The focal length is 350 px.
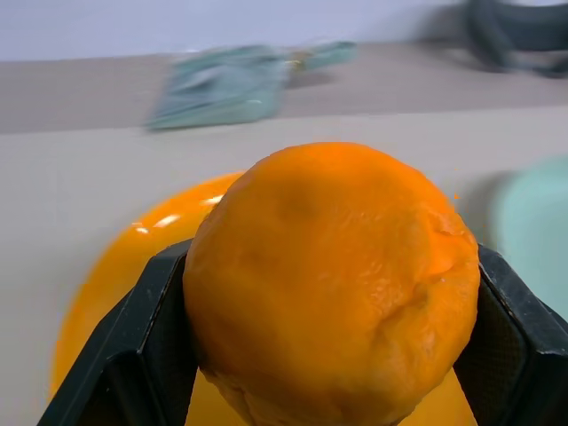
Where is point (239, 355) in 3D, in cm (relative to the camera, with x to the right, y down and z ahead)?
(-0.8, 2.4, 6.0)

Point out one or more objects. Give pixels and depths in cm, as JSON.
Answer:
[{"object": "orange fruit", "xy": [333, 284], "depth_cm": 5.8}]

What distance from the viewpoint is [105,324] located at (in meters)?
0.06

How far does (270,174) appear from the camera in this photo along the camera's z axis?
7.1cm

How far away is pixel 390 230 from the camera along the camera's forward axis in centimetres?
6.3

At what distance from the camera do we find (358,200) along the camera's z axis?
0.07 metres

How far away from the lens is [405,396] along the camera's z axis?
5.6 cm

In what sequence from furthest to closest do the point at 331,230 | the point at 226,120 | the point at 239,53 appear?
the point at 239,53 > the point at 226,120 > the point at 331,230

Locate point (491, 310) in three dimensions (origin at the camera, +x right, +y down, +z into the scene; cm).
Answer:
(4.0, 1.8, 6.6)

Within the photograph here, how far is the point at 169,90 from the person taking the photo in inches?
13.54

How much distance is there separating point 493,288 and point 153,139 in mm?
278

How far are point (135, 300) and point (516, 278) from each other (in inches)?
2.92

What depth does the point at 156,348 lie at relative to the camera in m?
0.06

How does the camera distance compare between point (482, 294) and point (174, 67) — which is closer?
point (482, 294)

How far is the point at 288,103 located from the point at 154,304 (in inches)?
11.38

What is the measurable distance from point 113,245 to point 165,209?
0.114 ft

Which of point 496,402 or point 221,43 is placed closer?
point 496,402

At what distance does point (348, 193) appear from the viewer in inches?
2.58
